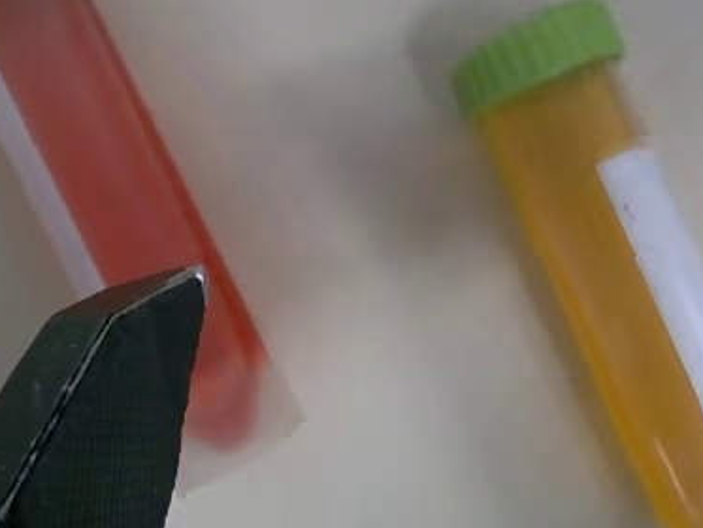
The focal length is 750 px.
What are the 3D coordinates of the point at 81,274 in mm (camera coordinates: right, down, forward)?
(-52, 2, 148)

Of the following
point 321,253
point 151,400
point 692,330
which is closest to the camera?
point 151,400

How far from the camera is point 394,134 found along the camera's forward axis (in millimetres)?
164

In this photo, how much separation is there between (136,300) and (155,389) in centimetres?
1.1

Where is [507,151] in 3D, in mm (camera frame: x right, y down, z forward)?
(32, -22, 147)

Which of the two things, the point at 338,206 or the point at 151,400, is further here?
the point at 338,206

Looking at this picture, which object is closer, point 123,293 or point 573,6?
point 123,293

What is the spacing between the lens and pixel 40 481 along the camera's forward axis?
6.2 cm

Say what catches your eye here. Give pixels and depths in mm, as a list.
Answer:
- yellow tube (626, 338): 140 mm
- red tube (97, 229): 146 mm

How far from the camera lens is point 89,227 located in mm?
146

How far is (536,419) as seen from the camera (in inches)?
6.25

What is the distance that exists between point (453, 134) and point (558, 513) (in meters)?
0.085

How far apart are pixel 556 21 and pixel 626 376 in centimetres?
7.0

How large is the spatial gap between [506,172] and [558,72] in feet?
0.074

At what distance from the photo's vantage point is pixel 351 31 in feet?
0.544

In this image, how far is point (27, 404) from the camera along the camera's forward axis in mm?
66

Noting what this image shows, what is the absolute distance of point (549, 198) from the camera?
14.4 centimetres

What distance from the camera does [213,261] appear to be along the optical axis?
0.504 ft
